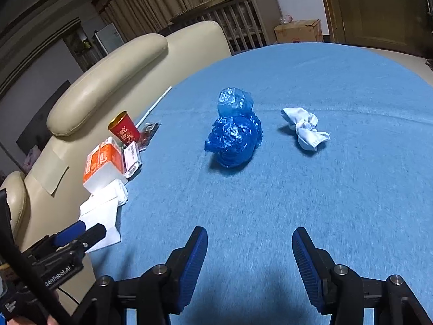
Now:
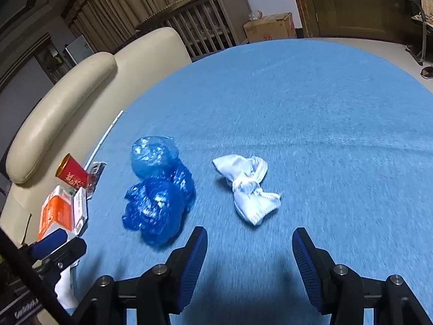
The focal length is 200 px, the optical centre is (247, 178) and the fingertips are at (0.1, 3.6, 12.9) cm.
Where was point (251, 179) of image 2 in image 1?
[309, 122]
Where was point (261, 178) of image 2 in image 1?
[315, 124]
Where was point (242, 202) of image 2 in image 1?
[305, 134]
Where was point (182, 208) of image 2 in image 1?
[255, 141]
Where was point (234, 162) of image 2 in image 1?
[298, 111]
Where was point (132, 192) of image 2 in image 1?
[221, 121]
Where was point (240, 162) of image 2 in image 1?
[301, 112]
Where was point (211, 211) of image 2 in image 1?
[275, 147]
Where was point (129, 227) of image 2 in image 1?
[211, 149]
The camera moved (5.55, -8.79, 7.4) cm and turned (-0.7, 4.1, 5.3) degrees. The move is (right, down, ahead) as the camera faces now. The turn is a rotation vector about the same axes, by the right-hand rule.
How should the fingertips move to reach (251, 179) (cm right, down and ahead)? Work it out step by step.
Same point in image 1: (309, 122)
Lens distortion: too large to triangulate
Estimated depth ~ 18.9 cm
Right of the camera = (x - centre x) * depth / focal length = (251 - 247) * 18.9 / 200 = 0.4 cm
Down from the camera = (y - centre y) * depth / focal length = (179 - 178) * 18.9 / 200 = 0.1 cm
Offset = (right, down, depth) - fingertips = (0.4, 0.1, 18.9) - (0.1, 3.6, 12.9) = (0.3, -3.5, 6.0) cm
Would the fingertips close on that exact spot? no
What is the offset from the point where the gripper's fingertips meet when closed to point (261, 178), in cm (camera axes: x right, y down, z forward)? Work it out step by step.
Same point in image 1: (315, 124)
Lens distortion: too large to triangulate
Estimated depth ~ 19.9 cm
Right of the camera = (x - centre x) * depth / focal length = (261 - 247) * 19.9 / 200 = 1.4 cm
Down from the camera = (y - centre y) * depth / focal length = (178 - 178) * 19.9 / 200 = 0.0 cm
Offset = (right, down, depth) - fingertips = (1.4, 0.0, 19.9) - (0.1, 3.6, 12.9) = (1.3, -3.6, 7.0) cm
Would the fingertips close on that exact spot? no
